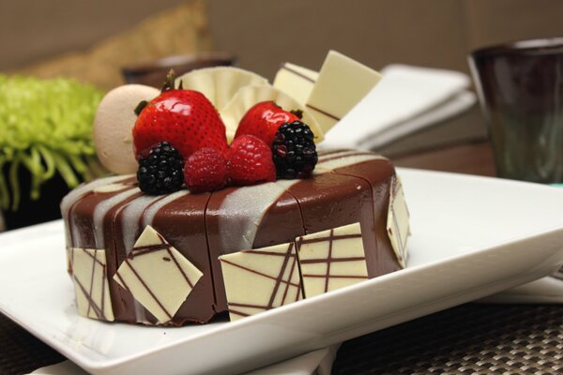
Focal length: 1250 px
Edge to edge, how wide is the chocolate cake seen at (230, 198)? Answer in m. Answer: Approximately 0.149 metres.
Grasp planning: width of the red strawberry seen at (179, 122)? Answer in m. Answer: Approximately 0.041 metres.
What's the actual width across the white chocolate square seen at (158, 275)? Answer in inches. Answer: Approximately 1.4 inches.
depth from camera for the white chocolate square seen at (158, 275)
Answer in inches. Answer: Approximately 22.0 inches.
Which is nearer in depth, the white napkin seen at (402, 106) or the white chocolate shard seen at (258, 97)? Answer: The white chocolate shard.
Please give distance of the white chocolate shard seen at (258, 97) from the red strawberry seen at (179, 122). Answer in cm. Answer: Approximately 5.9 centimetres.
